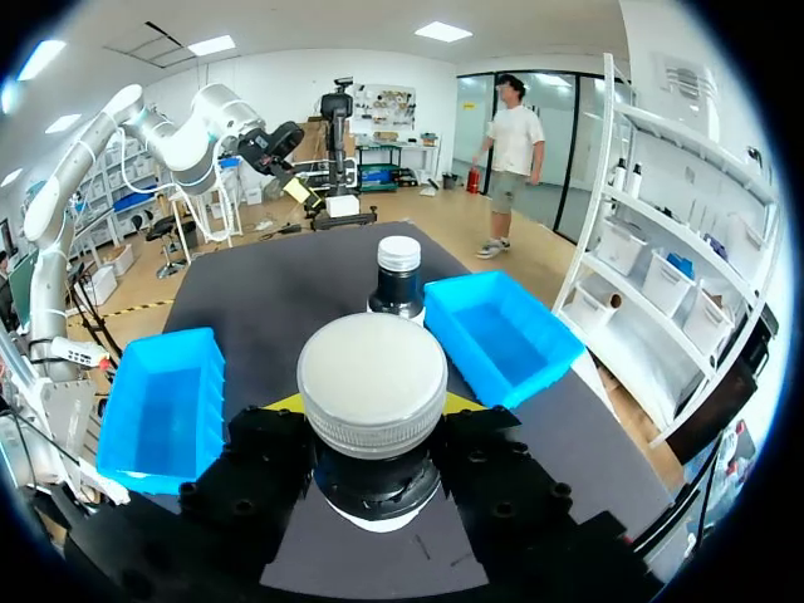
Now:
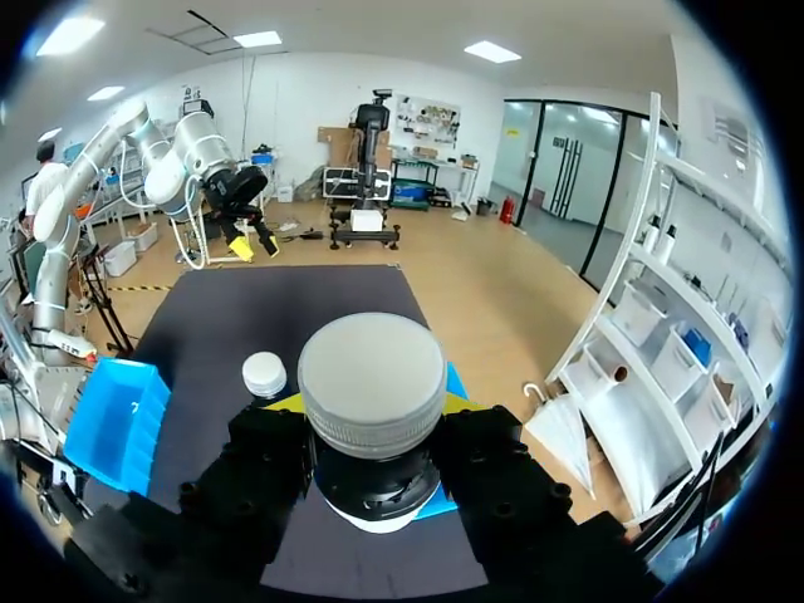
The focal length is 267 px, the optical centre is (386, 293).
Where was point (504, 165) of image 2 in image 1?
[464, 138]
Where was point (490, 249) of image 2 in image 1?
[464, 218]
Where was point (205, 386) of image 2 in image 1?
[262, 344]
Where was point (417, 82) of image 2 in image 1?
[371, 69]
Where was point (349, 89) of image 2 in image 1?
[305, 85]
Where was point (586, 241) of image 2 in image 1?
[554, 200]
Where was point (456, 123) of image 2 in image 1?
[413, 105]
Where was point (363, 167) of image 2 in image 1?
[333, 155]
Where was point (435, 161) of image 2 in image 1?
[397, 143]
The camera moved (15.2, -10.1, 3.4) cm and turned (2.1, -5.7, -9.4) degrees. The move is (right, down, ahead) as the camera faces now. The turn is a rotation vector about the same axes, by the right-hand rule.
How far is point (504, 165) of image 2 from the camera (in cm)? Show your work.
In image 1: (464, 138)
Lens distortion: too large to triangulate
Depth by eye ≈ 398.1 cm
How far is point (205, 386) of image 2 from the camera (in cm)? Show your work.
In image 1: (262, 344)
Lens distortion: too large to triangulate
Depth by eye ≈ 37.4 cm
